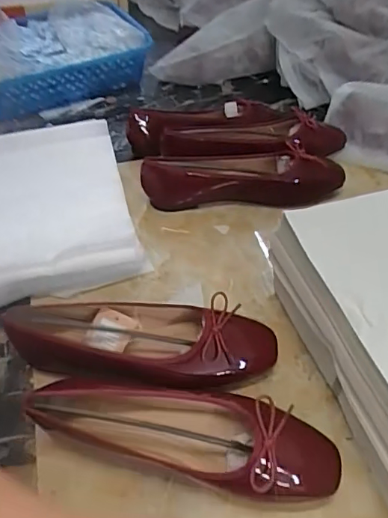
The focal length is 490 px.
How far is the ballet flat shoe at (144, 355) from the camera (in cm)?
48.7
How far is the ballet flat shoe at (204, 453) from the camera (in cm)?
41.9
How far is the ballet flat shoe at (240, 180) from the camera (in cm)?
64.8
